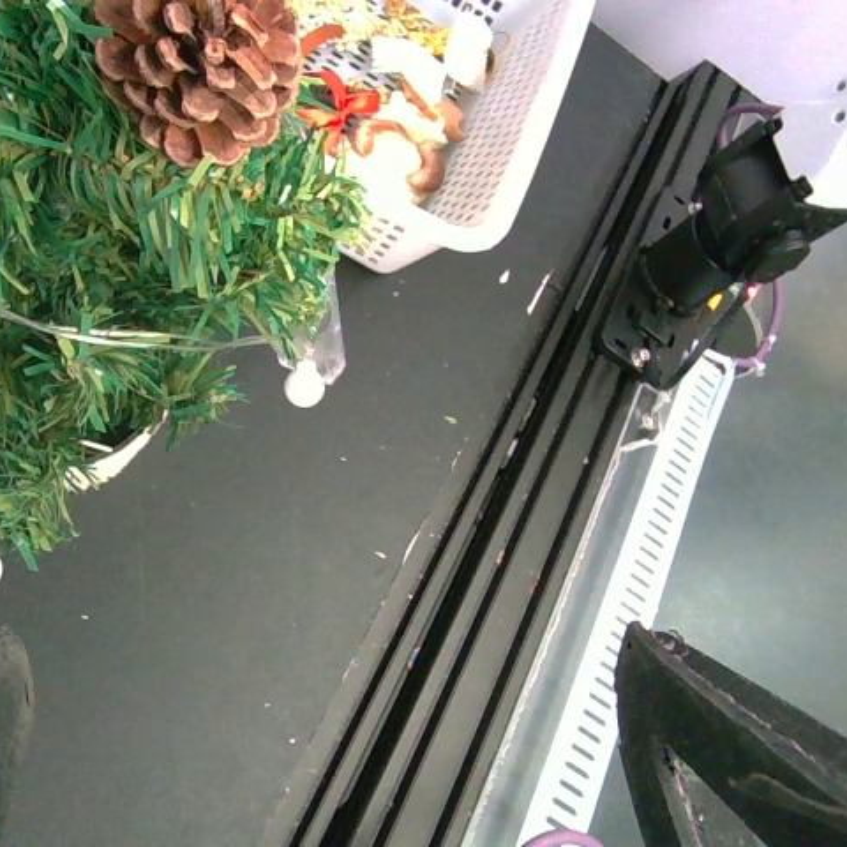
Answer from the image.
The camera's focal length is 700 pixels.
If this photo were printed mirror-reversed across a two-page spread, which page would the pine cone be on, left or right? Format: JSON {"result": "right"}
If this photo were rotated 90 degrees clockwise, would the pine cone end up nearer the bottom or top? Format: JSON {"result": "top"}
